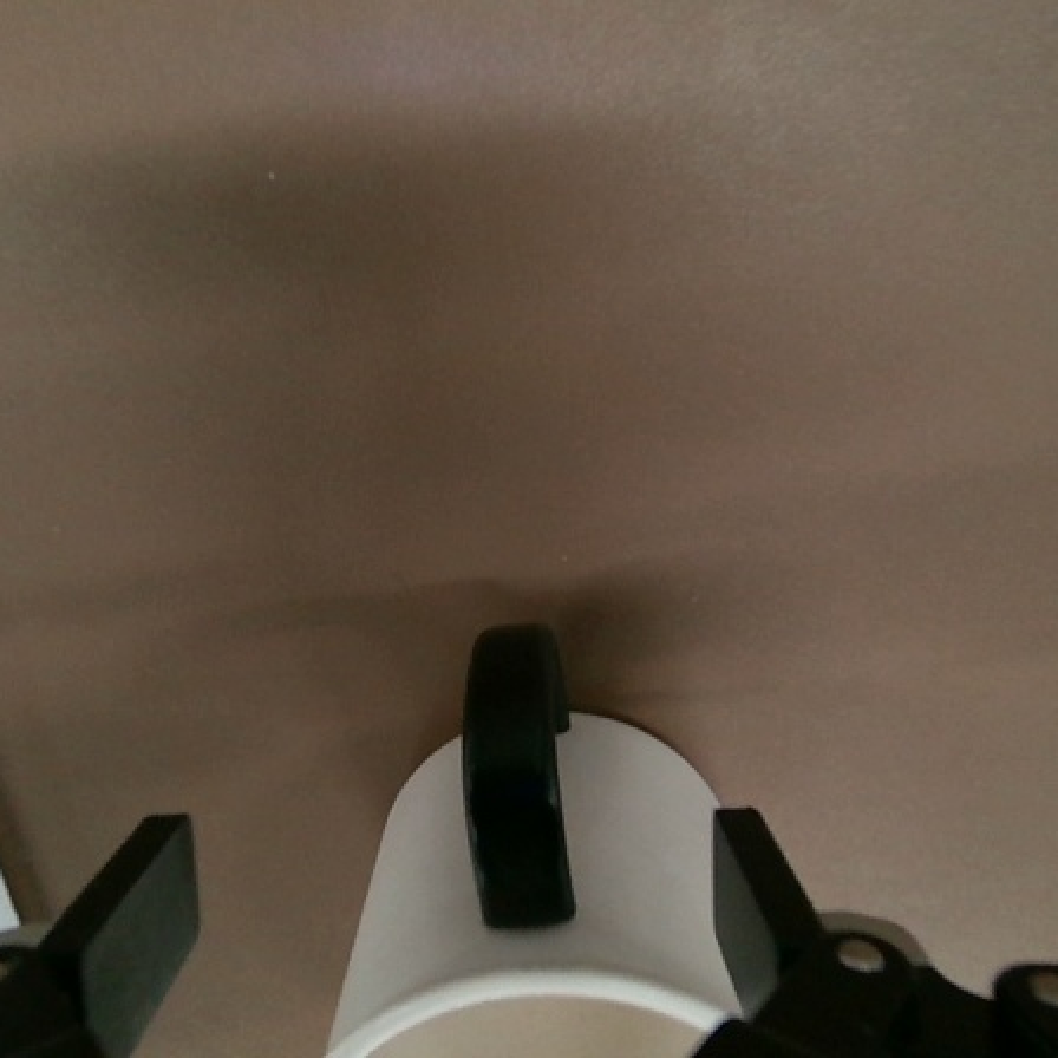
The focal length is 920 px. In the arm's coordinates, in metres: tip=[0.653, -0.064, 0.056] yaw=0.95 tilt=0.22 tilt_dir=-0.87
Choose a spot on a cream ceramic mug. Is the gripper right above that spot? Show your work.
Cream ceramic mug: at (532, 903)
Spot straight below the gripper: (455, 827)
Offset right in the image ~ 0.014 m
Offset up in the image ~ -0.004 m
Image right, in the arm's axes = (cos(yaw), sin(yaw)) = (cos(0.95), sin(0.95)) = (0.582, 0.813)
Image up, in the arm's axes = (-sin(yaw), cos(yaw)) = (-0.813, 0.582)
Move = offset right * image right + offset up * image up = 0.014 * (0.582, 0.813) + (-0.004) * (-0.813, 0.582) = (0.011, 0.009) m
Target = tip + move = (0.653, -0.064) + (0.011, 0.009) = (0.664, -0.055) m
Length of the move = sqrt(0.011**2 + 0.009**2) = 0.014 m
Lined up (within 0.02 m)? 0.014 < 0.02, so yes
